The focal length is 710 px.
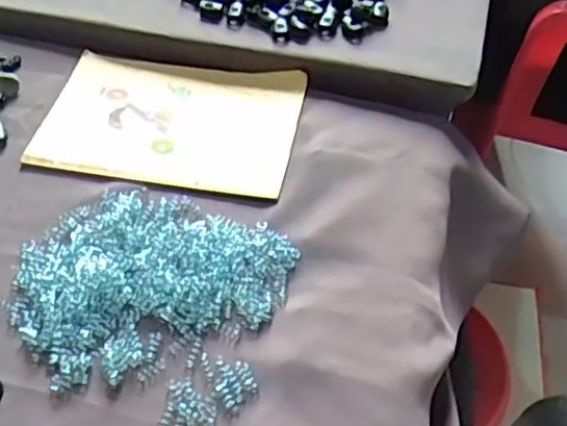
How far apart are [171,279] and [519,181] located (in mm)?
941

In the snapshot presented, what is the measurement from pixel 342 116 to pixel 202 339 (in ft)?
0.803

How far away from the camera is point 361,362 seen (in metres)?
0.445

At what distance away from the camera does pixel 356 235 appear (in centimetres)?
50.9

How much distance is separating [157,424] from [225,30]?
37.5cm

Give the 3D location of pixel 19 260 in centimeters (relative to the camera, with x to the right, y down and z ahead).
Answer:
(-18.6, 3.4, 49.4)

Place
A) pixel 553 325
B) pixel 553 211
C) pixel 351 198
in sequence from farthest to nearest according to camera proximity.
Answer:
pixel 553 211 > pixel 553 325 > pixel 351 198

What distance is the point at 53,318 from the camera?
45.6 centimetres

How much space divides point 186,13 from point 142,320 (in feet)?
1.101

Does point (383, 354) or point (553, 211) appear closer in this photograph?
point (383, 354)

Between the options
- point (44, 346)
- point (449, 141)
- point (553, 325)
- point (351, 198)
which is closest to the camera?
point (44, 346)

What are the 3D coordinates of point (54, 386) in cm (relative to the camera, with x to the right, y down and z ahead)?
(-14.0, 10.6, 43.1)

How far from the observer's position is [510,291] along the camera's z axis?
0.960 meters

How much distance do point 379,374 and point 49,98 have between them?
38.6 centimetres

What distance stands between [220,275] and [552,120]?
0.584 metres

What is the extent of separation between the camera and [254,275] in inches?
19.18

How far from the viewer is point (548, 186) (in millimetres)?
1280

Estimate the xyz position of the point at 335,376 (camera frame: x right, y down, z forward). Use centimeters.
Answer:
(3.2, 10.0, 43.6)

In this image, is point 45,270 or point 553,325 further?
point 553,325

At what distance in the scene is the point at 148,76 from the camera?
63.9 centimetres

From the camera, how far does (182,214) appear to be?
0.525 meters

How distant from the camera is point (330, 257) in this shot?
0.500 m

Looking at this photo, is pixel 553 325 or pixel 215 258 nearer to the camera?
pixel 215 258
